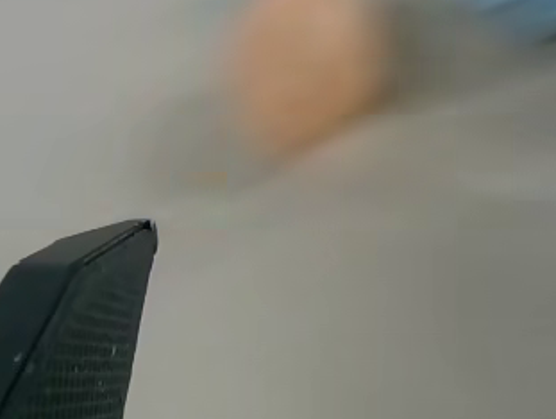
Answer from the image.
I'm trying to figure out if the spot at [297, 43] or the spot at [77, 276] is closer to the camera. Which? Answer: The spot at [77, 276]
Tell me which of the spot at [50, 283] and the spot at [294, 162] sits nearer to the lens. Answer: The spot at [50, 283]
Estimate how far from the lens the spot at [2, 376] is. Report lengths in cm. Answer: 6.4 centimetres
Looking at this photo, what's the depth of the spot at [347, 129] in cm? Answer: 19.3 centimetres
distance from camera to the spot at [252, 94] in cm? Answer: 17.9 centimetres
